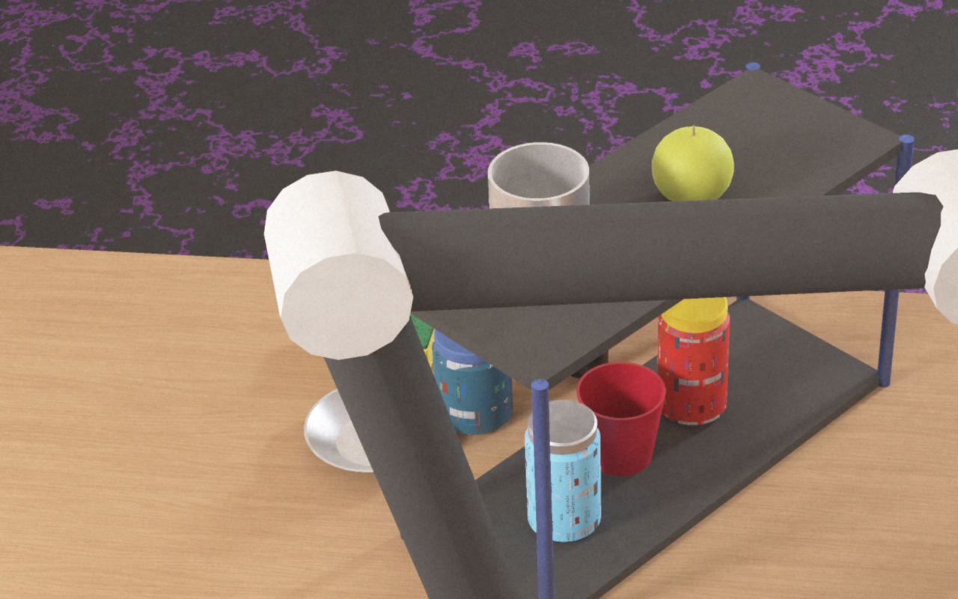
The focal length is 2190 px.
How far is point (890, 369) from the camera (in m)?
2.32
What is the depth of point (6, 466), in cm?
229.3
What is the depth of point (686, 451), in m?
2.25
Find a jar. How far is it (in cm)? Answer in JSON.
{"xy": [694, 359], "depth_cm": 221.6}
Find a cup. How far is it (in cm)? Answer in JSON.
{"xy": [623, 413], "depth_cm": 225.5}
